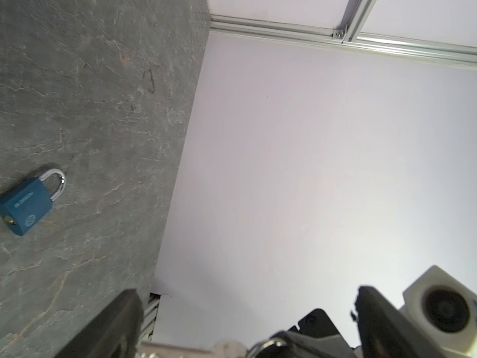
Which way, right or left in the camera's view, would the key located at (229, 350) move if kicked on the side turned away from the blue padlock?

left

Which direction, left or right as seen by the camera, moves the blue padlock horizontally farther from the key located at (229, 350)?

left

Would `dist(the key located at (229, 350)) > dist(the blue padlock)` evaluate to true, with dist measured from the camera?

no

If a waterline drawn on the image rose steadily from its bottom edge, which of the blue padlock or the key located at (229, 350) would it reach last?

the blue padlock

